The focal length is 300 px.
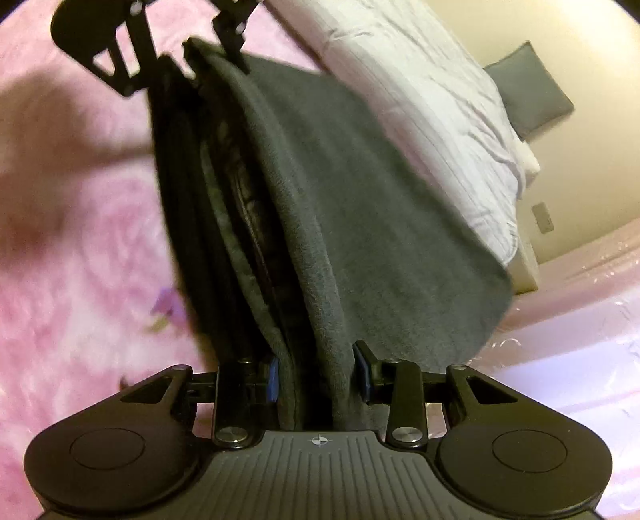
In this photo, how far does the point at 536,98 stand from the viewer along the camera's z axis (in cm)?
95.2

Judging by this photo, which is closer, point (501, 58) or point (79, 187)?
point (79, 187)

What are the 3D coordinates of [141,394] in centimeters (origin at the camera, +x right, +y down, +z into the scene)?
(-5.2, 3.3, 6.8)

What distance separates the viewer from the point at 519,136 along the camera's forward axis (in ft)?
3.498

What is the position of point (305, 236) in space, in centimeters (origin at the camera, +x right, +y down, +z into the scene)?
(-0.7, -1.5, 11.1)

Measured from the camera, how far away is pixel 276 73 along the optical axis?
0.202 meters

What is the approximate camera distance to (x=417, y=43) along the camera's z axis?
0.712 metres

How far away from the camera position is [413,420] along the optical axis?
64 mm

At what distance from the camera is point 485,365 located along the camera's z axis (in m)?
1.004

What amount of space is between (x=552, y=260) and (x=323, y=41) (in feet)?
5.076

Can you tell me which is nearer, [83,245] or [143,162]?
[83,245]

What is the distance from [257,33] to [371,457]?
0.547m

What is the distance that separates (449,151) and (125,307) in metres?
0.474

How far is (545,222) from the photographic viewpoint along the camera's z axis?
1260 mm

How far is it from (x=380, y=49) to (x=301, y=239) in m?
0.526

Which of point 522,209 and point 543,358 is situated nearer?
point 543,358

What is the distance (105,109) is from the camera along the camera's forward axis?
0.545 feet

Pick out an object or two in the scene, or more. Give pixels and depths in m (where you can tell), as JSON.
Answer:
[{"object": "cloth", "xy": [360, 208]}, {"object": "pink bed", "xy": [72, 256], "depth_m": 0.122}]
